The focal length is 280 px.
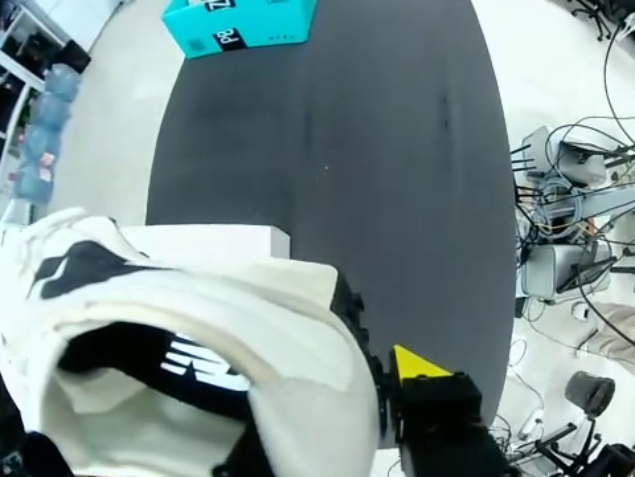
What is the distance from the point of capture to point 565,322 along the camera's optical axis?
1.059 m

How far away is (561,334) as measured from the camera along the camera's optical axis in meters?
1.055

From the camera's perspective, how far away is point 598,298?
100.3cm

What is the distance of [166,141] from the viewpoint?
0.490m

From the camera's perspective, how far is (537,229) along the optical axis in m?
0.961

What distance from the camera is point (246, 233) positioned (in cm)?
31.2

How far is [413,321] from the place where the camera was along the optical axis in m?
0.424

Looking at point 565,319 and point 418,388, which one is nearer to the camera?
point 418,388

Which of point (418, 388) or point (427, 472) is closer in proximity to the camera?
point (427, 472)

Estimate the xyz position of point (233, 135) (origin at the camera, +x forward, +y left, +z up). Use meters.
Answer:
(0.475, 0.159, 0.187)

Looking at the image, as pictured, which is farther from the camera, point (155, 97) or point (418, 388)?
point (155, 97)

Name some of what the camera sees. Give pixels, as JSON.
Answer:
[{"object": "shoe", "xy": [201, 375]}]

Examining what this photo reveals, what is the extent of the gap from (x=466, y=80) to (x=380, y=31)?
21.3 centimetres

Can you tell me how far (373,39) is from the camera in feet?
1.537

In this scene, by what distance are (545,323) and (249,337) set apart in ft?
5.398

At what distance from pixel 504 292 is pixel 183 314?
50.9 centimetres

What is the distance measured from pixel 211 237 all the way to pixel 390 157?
0.312 m

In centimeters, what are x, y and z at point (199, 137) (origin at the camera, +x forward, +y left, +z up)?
(48.2, 23.5, 19.4)
